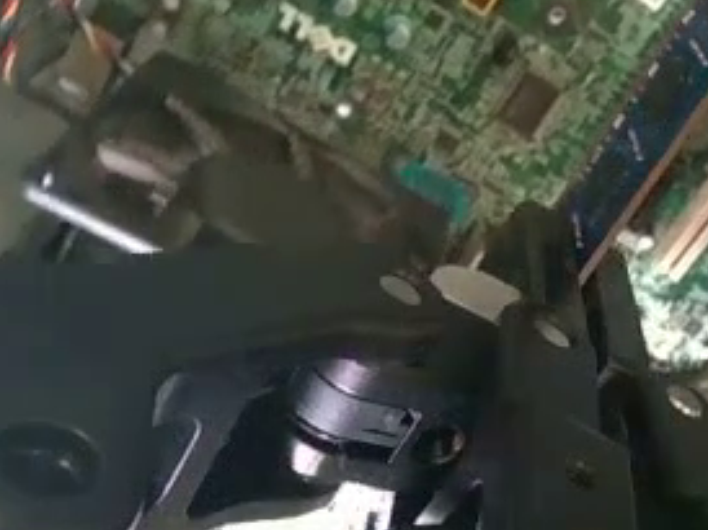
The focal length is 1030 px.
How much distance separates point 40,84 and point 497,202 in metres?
0.15

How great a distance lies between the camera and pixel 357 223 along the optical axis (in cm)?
27.6

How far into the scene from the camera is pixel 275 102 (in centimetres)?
35.0

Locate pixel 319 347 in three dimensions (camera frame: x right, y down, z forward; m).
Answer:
(-0.003, 0.008, 0.102)

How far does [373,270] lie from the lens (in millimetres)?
118

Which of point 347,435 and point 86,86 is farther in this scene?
point 86,86

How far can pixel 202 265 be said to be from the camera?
103 millimetres

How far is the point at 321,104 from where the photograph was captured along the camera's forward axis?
1.139 feet

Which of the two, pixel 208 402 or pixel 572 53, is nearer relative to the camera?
pixel 208 402

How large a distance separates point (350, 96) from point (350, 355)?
24.2 cm

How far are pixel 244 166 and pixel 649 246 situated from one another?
15.6 cm

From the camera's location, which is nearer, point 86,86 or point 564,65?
point 86,86

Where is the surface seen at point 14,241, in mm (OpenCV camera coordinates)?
(-71, -5, 231)

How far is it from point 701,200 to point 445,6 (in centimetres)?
10.6

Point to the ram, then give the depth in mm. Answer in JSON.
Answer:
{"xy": [693, 73], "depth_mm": 135}

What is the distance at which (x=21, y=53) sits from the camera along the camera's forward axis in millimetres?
289

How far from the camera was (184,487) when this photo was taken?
0.10 meters

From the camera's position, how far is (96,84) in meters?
0.31
